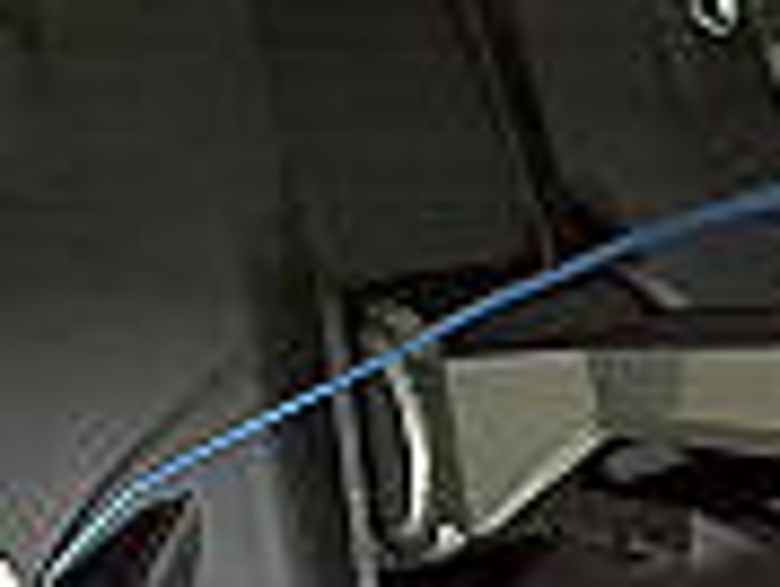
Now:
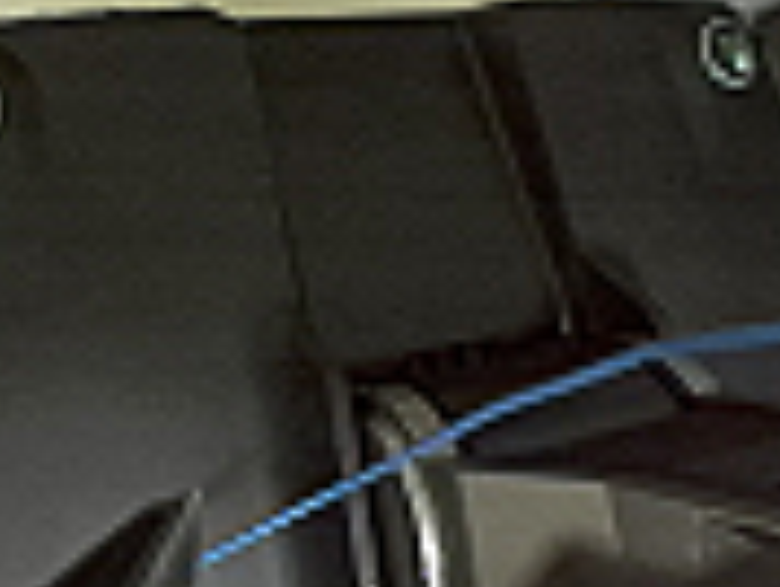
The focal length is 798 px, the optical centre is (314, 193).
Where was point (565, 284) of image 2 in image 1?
[547, 215]
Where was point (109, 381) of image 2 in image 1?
[104, 288]
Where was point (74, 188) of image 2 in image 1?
[71, 98]
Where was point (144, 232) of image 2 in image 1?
[140, 145]
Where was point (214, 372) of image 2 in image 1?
[208, 283]
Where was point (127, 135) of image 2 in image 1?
[124, 49]
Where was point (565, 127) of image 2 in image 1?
[553, 62]
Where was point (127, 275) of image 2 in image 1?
[122, 187]
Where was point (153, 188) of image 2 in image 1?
[149, 102]
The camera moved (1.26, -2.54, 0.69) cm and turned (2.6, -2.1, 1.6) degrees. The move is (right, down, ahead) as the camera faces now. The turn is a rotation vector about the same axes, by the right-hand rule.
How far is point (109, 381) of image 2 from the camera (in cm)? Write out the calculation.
Same point in image 1: (104, 288)
Lens distortion: small
Corrected for the turn = (104, 288) rotated by (-2.6, 2.1, -1.6) degrees = (137, 329)
Disparity in y = 329 - 381 = -52 px
Pixels from centre = 329 - 193 = 136 px
Depth = (focal length × move down - pixels from centre × move ahead) / disparity = (798 × (-2.54) - 136 × 0.69) / (-52) = (-2026.92 - 93.84) / (-52) = -2120.76 / (-52) = 40.8 cm
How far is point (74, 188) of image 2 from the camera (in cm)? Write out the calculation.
Same point in image 1: (71, 98)
Lens distortion: small
Corrected for the turn = (71, 98) rotated by (-2.6, 2.1, -1.6) degrees = (102, 142)
Disparity in y = 142 - 188 = -46 px
Pixels from centre = 142 - 193 = -51 px
Depth = (focal length × move down - pixels from centre × move ahead) / disparity = (798 × (-2.54) - (-51) × 0.69) / (-46) = (-2026.92 - (-35.19)) / (-46) = -1991.73 / (-46) = 43.3 cm
